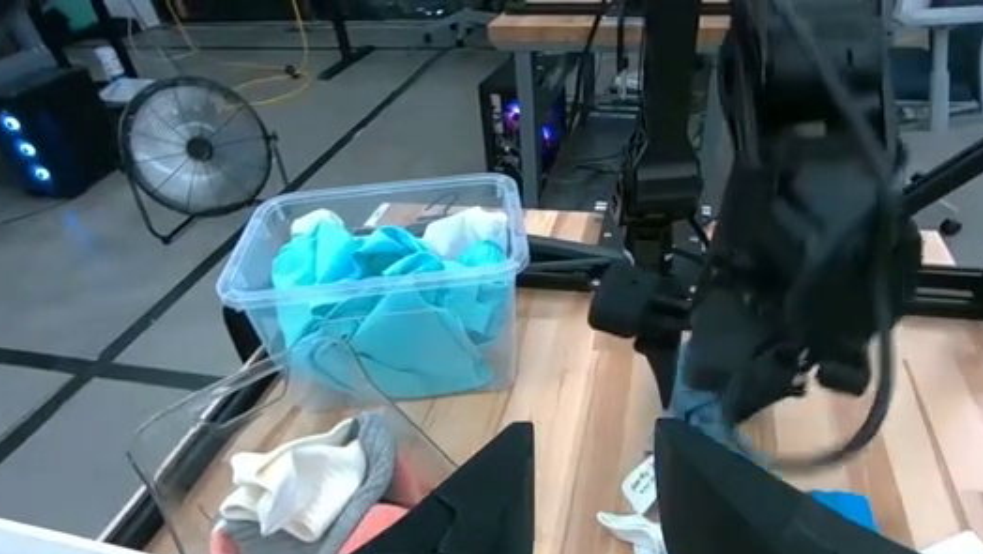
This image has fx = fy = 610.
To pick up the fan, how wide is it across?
1.7 ft
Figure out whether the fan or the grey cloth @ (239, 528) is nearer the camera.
the grey cloth
